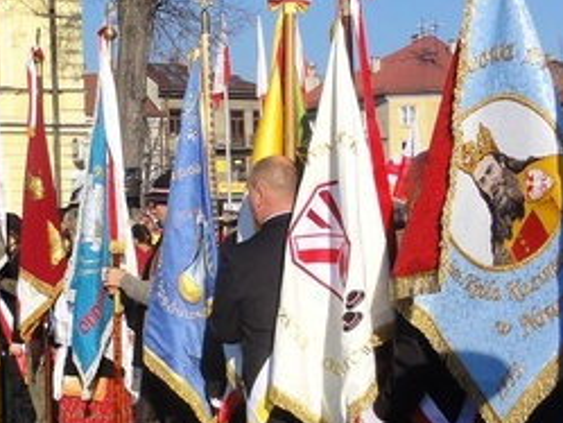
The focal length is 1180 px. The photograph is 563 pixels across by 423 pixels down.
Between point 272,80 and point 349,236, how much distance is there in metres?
1.75

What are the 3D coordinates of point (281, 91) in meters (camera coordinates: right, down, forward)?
(0.00, -0.65, 6.46)

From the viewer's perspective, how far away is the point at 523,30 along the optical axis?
4.34m

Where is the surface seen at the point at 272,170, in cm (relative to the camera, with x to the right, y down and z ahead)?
(-4, -19, 547)

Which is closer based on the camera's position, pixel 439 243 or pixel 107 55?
pixel 439 243

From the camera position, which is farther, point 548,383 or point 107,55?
point 107,55

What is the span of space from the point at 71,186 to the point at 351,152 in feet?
102

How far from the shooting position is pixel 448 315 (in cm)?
439

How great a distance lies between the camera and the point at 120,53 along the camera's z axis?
2087 cm

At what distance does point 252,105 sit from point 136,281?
6133 cm

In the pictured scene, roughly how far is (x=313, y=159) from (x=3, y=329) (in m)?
4.70

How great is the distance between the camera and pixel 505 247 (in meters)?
4.30

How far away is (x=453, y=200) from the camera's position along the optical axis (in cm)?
444

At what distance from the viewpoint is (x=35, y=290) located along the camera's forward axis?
7933 millimetres

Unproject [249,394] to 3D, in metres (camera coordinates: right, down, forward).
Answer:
(-0.14, 0.82, 5.23)

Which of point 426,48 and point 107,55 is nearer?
point 107,55

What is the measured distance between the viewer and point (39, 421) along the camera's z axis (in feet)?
28.0

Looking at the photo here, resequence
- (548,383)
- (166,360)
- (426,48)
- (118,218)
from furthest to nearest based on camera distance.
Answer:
(426,48) → (118,218) → (166,360) → (548,383)

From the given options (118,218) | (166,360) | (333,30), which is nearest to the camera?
(333,30)

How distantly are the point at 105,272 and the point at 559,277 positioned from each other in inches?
143

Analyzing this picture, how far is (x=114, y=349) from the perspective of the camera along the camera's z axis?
710 centimetres

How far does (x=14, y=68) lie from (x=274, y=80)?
28800 millimetres

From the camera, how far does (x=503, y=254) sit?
4301mm
